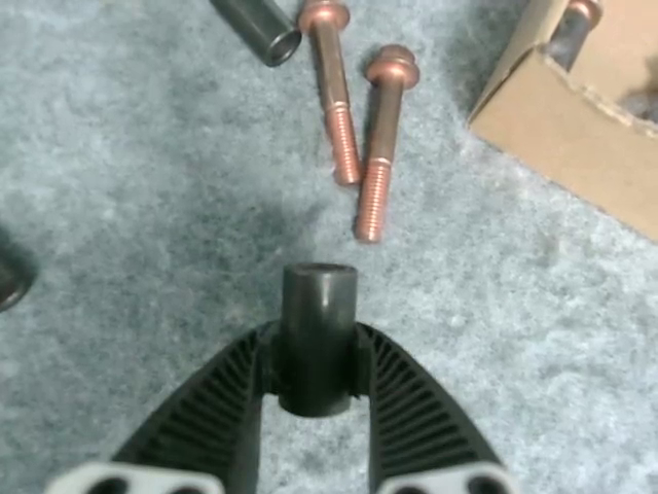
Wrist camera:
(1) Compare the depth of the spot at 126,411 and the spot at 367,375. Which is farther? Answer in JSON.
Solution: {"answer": "spot at 126,411"}
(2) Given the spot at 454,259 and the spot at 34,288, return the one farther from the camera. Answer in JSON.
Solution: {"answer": "spot at 454,259"}
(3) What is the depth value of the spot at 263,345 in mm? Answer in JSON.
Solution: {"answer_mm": 108}
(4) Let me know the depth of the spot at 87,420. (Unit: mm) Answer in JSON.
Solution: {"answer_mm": 134}
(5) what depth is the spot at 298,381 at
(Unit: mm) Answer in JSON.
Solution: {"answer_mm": 107}
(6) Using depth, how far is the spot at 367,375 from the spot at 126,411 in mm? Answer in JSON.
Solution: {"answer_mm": 77}
